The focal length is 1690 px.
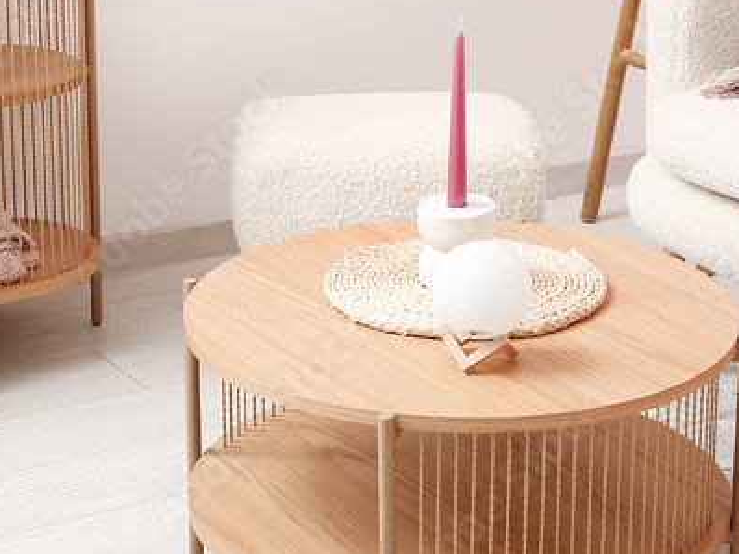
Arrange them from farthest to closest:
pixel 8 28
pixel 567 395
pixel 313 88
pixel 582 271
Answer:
pixel 313 88 → pixel 8 28 → pixel 582 271 → pixel 567 395

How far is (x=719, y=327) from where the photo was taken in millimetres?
2099

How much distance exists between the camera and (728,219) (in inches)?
109

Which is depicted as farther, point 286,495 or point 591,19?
point 591,19

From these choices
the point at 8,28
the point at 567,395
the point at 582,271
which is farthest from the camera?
the point at 8,28

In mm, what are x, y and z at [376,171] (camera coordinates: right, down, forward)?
(13, -188, 3012)

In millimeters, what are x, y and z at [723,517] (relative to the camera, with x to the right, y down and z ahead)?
(444, 301, 2154)

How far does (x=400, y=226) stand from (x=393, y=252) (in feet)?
0.48

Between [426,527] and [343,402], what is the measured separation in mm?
307

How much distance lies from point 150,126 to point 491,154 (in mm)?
773

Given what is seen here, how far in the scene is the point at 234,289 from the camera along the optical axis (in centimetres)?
223

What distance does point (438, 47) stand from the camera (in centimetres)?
372

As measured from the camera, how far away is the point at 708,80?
2.93m

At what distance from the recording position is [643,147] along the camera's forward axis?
4.10 metres

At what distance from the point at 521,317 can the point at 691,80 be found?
1.09 meters

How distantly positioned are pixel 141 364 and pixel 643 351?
1228 millimetres

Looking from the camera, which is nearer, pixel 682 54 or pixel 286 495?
pixel 286 495

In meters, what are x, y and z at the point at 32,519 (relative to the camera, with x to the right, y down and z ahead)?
(-0.49, 0.35, 2.47)

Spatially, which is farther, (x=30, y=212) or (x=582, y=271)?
(x=30, y=212)

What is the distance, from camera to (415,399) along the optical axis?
6.17ft

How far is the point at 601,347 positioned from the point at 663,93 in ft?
3.46

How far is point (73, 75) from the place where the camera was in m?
2.96

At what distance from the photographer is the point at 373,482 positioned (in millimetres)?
2210
